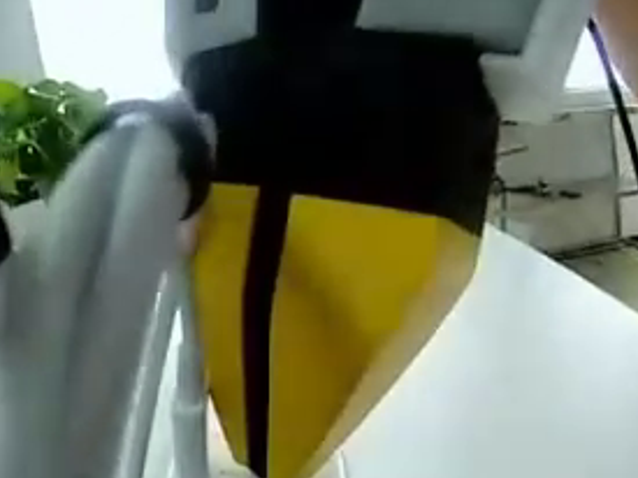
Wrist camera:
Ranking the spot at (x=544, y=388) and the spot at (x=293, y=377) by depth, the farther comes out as the spot at (x=544, y=388).
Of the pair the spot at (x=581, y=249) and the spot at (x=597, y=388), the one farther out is the spot at (x=581, y=249).
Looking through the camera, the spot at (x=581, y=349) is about 23.3 cm away.
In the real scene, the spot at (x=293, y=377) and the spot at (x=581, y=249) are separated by 243.3 cm, point to point.
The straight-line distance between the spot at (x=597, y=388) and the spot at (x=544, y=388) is 2.7 cm.
